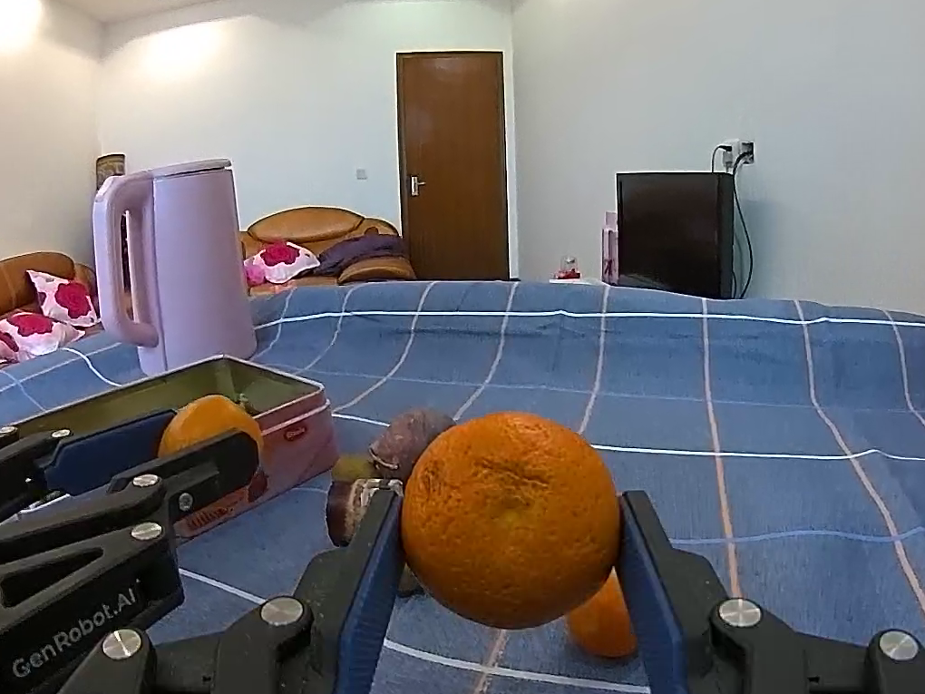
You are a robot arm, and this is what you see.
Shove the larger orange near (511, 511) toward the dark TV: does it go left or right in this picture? Right.
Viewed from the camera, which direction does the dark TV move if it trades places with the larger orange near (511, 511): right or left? Left.
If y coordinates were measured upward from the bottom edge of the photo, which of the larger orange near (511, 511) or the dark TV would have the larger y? The dark TV.
